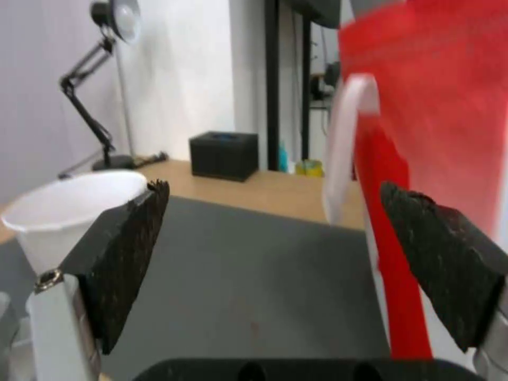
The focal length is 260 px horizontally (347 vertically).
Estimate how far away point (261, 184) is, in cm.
79.2
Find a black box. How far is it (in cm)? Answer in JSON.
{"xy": [223, 155], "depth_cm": 81.4}
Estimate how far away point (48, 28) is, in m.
1.044
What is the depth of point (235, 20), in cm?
85.9
